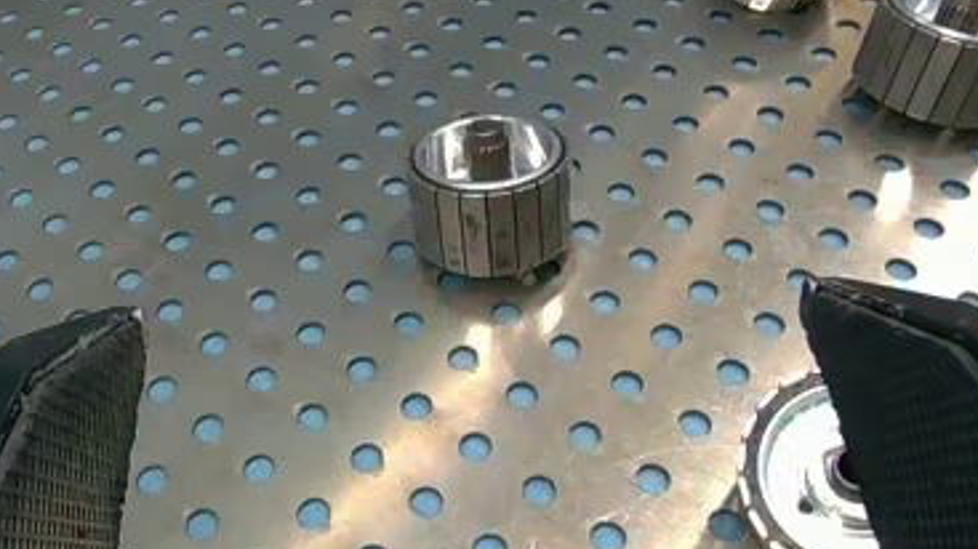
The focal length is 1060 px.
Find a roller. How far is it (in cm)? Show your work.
Pixel: (486, 193)
Edges: (489, 115), (489, 278)
Size in pixels = 278 - 115 = 163 px
Real size ≈ 3.7 cm
Depth = focal length · real size / size in pixels = 1060 · 3.7 / 163 = 24.1 cm
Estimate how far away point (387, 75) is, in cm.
30.4
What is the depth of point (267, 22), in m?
0.328
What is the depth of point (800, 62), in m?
0.291
